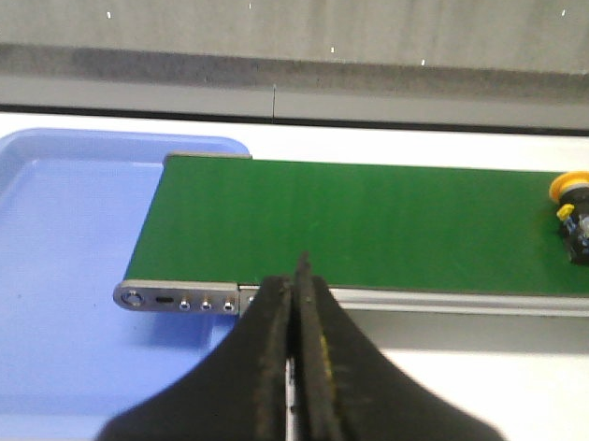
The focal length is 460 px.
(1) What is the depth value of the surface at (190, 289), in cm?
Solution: 30.5
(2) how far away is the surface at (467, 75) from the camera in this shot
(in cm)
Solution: 55.3
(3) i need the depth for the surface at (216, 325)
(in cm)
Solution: 32.7
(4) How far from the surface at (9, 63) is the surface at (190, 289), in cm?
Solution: 42.0
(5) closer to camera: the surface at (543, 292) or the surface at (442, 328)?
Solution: surface at (543, 292)
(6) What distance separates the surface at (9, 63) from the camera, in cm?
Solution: 53.5
